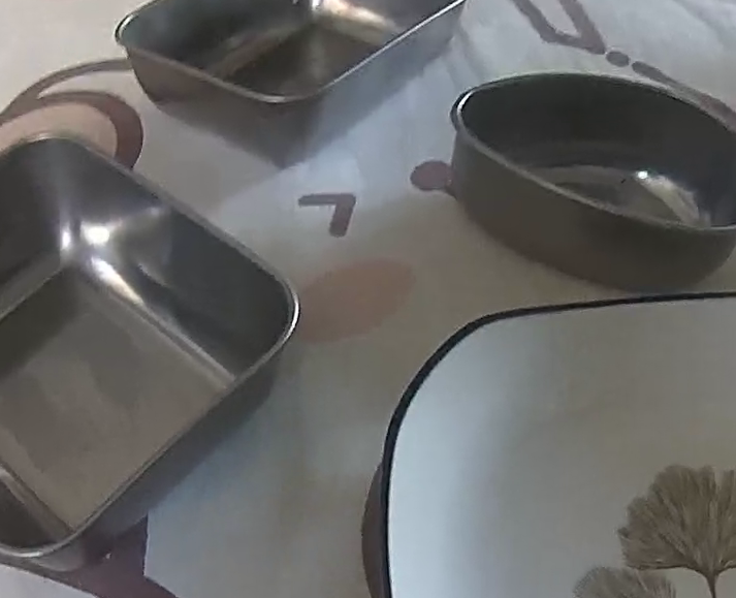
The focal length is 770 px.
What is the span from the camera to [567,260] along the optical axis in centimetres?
28.0

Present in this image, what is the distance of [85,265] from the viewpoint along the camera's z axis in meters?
0.28

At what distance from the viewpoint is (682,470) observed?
21.6cm

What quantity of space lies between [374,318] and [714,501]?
5.09 inches

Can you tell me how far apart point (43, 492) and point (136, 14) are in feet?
0.68

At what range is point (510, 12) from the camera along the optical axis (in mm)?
418

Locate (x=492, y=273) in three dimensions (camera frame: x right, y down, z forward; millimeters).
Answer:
(46, -10, 287)

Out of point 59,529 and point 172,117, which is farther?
point 172,117

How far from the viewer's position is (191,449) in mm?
202

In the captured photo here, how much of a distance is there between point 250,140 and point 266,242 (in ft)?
0.16

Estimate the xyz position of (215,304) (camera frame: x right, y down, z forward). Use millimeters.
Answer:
(-50, 1, 252)

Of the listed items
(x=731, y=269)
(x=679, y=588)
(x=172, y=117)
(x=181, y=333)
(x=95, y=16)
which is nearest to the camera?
(x=679, y=588)

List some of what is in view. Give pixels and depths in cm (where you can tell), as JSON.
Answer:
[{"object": "square metal tray", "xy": [63, 341], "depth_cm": 26.2}, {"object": "white plate", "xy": [682, 465], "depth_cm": 21.6}, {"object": "oval metal bowl", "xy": [615, 191]}]

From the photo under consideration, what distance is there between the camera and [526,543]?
0.20 m

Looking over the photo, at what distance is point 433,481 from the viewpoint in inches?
7.54

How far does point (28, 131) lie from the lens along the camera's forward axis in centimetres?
34.1

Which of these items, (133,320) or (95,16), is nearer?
(133,320)

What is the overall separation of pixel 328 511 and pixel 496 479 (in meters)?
0.05
